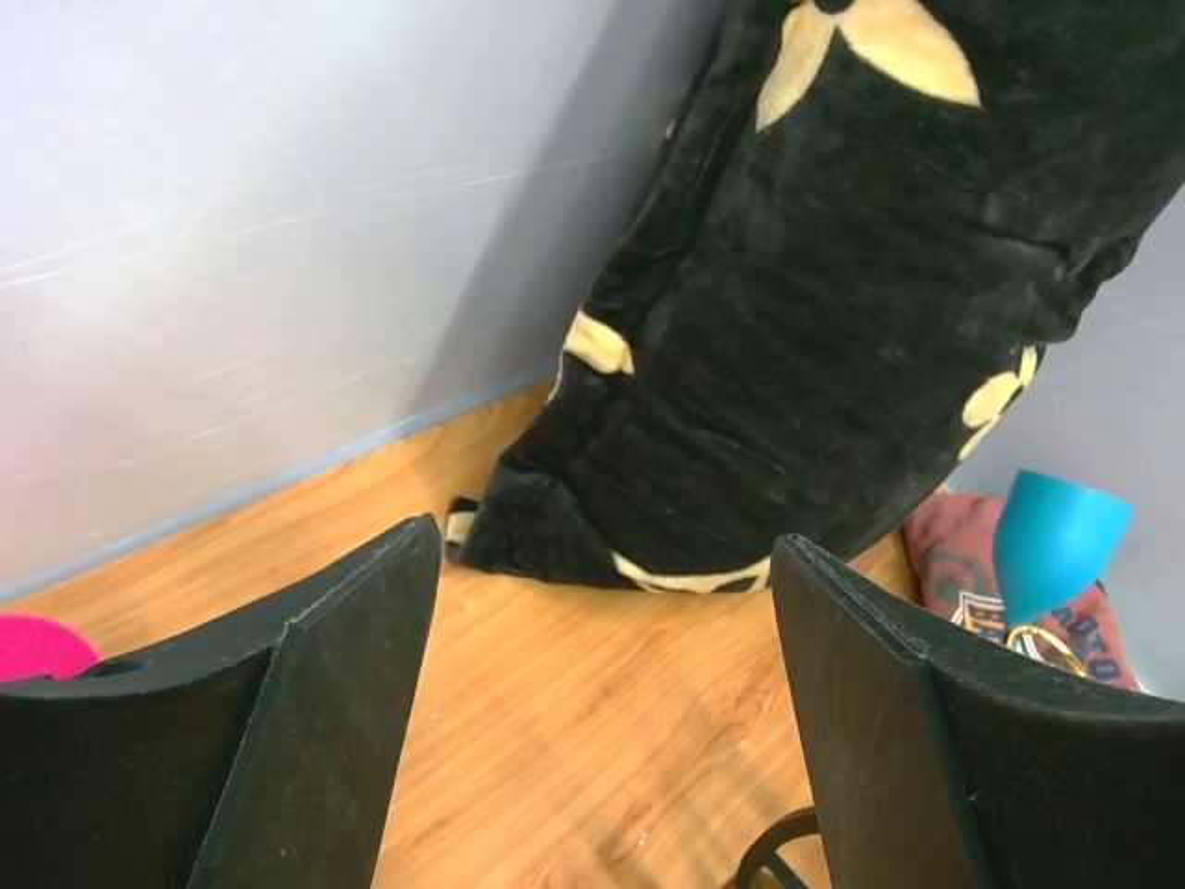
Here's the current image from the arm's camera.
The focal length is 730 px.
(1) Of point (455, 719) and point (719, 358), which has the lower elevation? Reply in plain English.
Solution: Point (455, 719) is lower.
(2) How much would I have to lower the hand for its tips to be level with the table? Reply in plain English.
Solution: The tips are 38.0cm up.
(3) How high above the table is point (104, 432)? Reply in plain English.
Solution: Its height is 11.7cm.
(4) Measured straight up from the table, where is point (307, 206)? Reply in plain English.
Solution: It's 24.1cm up.
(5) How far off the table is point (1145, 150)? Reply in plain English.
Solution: It's 40.8cm up.
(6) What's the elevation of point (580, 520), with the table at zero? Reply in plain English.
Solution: It's 8.0cm up.
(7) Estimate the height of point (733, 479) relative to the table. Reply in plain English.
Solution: It's 17.2cm up.
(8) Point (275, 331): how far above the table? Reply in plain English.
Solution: Its height is 15.7cm.
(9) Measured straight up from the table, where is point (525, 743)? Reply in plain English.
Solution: It's 0.0cm up.
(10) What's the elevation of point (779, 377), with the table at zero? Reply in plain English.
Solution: Its height is 24.3cm.
